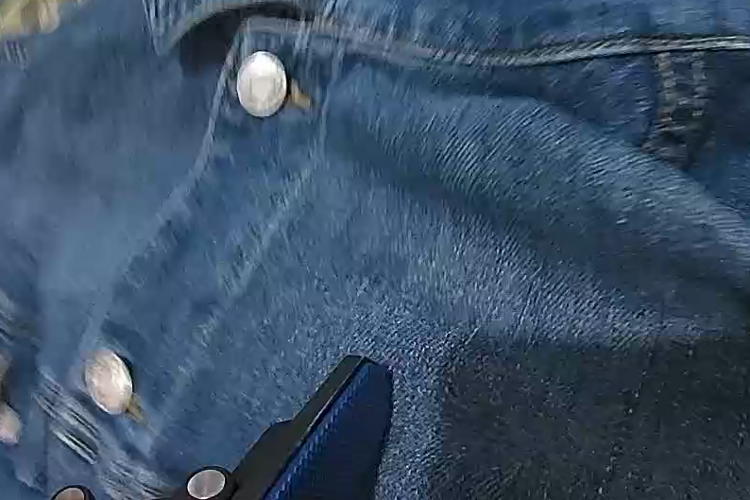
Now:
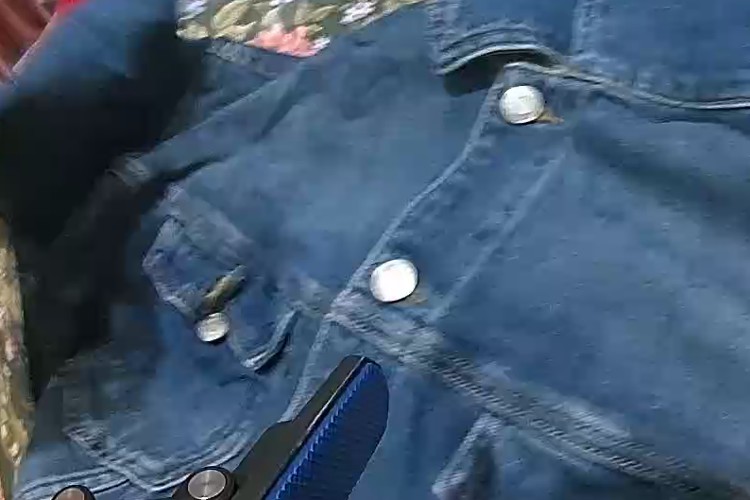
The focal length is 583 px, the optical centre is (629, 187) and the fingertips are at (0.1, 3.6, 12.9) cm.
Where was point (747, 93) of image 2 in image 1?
[584, 32]
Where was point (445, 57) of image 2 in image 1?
[163, 23]
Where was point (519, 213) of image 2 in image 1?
[252, 266]
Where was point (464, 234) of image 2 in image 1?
[182, 307]
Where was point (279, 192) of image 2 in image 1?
[30, 234]
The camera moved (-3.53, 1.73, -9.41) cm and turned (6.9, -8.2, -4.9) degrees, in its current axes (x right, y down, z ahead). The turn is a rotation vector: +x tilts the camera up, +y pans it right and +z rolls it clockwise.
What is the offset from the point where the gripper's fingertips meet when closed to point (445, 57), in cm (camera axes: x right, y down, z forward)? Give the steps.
In image 1: (163, 23)
Lens distortion: too large to triangulate
Estimated depth ≈ 25.2 cm
Right of the camera ≈ -8.4 cm
Down from the camera ≈ -5.9 cm
Offset = (right, down, depth) - fingertips = (-8.4, -5.9, 25.2) - (0.1, 3.6, 12.9) = (-8.5, -9.5, 12.3) cm
Between the fingers? no
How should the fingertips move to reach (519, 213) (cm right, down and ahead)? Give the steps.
In image 1: (252, 266)
Lens distortion: too large to triangulate
Estimated depth ≈ 22.6 cm
Right of the camera = (x - centre x) × depth / focal length = (519 - 629) × 22.6 / 583 = -4.3 cm
Down from the camera = (y - centre y) × depth / focal length = (213 - 187) × 22.6 / 583 = 1.0 cm
Offset = (right, down, depth) - fingertips = (-4.3, 1.0, 22.6) - (0.1, 3.6, 12.9) = (-4.4, -2.6, 9.7) cm
Between the fingers? no
